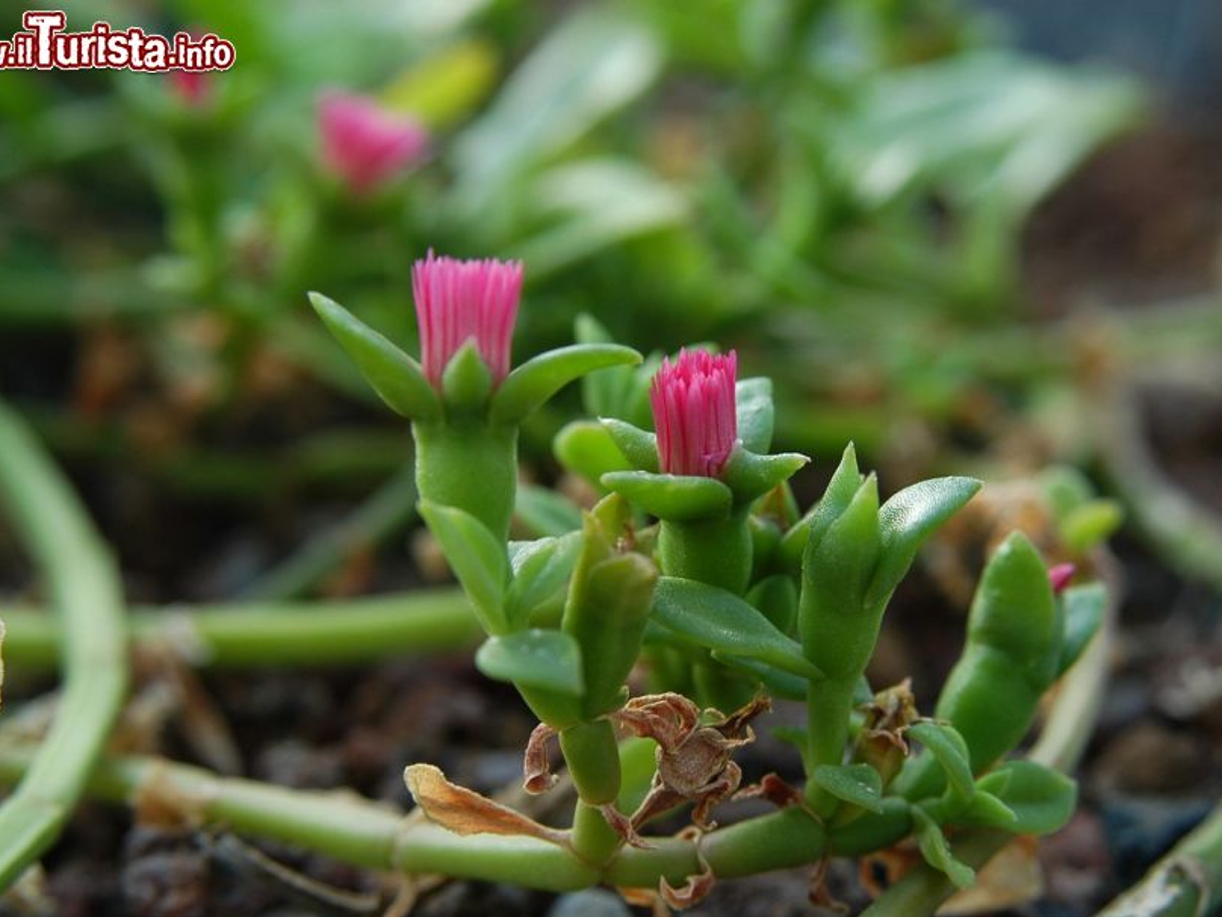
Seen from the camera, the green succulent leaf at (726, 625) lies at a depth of 18.8 centimetres.
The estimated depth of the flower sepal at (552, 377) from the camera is 18.7 centimetres.
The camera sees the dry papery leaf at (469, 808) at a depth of 19.7 centimetres.
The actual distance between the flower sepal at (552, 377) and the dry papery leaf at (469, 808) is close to 3.8 centimetres.
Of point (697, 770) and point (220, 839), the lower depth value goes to point (697, 770).
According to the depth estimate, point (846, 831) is 20.2 centimetres from the camera.
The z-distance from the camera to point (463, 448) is 18.8 centimetres.
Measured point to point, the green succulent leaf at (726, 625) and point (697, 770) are 1.3 centimetres apart.
